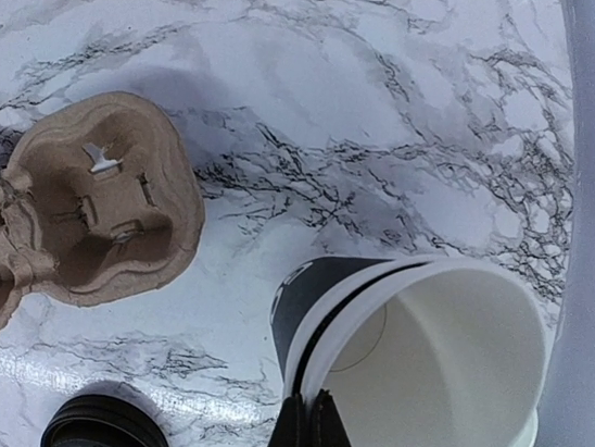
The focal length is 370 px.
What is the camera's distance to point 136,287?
177 millimetres

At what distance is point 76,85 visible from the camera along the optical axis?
208mm

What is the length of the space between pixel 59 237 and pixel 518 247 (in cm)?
33.4

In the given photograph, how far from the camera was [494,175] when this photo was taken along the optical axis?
0.272m

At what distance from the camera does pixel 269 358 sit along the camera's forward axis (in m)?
0.234

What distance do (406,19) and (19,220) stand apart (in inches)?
11.75

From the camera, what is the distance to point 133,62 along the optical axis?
216mm

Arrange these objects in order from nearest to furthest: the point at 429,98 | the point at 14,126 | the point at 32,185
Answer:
1. the point at 32,185
2. the point at 14,126
3. the point at 429,98

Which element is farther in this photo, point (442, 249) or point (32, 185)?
point (442, 249)

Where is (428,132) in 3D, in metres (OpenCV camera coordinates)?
(0.096, -0.067, 0.259)

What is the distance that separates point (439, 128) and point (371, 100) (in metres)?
0.057

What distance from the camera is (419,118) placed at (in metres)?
0.257

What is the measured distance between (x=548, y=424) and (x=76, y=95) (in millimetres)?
510

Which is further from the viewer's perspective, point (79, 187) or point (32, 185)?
point (79, 187)

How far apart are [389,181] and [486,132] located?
0.102 metres

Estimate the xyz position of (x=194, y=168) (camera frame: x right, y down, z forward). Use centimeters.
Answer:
(-6.4, -3.4, 22.5)

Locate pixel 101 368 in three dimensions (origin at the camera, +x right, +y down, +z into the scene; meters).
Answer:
(-0.129, 0.095, 0.211)

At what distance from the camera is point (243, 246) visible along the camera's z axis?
0.231m

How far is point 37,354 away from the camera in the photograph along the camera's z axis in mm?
201

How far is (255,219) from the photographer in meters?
0.233

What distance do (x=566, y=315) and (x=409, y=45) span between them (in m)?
0.288

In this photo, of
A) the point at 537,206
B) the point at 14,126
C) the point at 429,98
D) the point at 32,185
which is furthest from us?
the point at 537,206

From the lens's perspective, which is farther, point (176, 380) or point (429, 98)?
point (429, 98)
